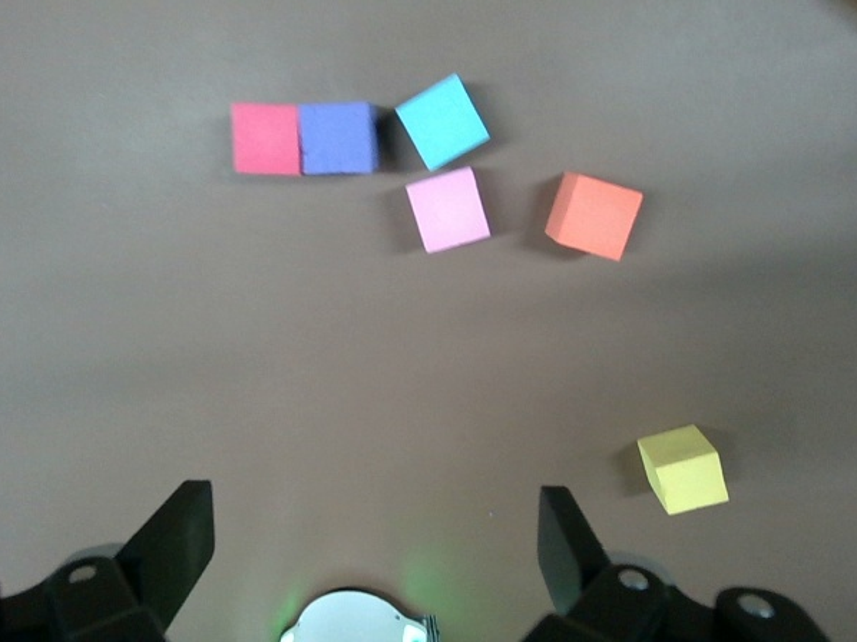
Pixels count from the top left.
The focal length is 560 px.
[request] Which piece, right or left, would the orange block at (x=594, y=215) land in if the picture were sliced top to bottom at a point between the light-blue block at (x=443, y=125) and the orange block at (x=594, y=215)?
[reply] Right
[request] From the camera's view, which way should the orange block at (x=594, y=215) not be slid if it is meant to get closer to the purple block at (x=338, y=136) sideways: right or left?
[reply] Right
